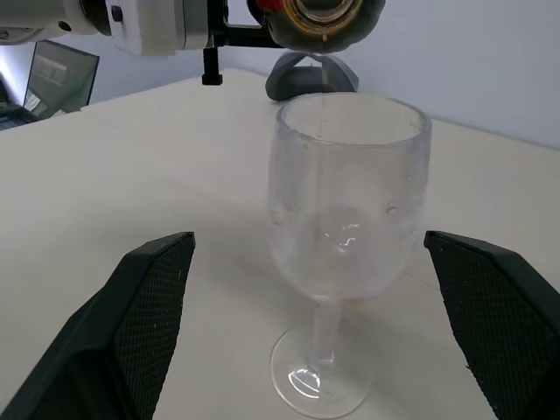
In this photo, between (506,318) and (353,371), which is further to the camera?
(353,371)

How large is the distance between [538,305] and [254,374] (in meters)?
0.20

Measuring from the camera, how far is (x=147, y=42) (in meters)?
0.14

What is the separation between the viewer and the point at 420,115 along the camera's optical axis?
0.17 m

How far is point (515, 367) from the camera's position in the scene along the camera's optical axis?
66 mm

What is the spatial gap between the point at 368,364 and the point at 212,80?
0.21 metres

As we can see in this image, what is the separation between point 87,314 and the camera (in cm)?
6.1

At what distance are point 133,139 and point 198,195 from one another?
19.7cm

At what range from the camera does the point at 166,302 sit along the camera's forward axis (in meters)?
0.08

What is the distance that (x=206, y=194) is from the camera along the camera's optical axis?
40.1cm

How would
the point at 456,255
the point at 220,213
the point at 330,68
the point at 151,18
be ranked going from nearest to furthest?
the point at 456,255 → the point at 151,18 → the point at 220,213 → the point at 330,68

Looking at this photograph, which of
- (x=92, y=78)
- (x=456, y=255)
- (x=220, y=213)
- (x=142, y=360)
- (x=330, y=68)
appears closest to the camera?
(x=142, y=360)

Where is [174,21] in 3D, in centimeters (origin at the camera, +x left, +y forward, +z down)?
(4.0, 13.9, -7.7)

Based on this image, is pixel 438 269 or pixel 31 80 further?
pixel 31 80

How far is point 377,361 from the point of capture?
0.775ft

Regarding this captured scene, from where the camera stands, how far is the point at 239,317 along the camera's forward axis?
265mm

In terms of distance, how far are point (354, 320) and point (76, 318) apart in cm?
23.1

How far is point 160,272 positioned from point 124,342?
0.73 inches

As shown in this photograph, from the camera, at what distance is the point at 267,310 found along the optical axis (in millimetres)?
270

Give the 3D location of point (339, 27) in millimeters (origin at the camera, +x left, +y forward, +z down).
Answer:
(-26, 135, -72)

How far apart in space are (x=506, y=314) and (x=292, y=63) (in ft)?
1.94

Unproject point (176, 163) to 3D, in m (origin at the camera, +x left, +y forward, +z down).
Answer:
(0.131, 0.463, -0.064)

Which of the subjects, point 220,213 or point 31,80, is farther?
point 31,80
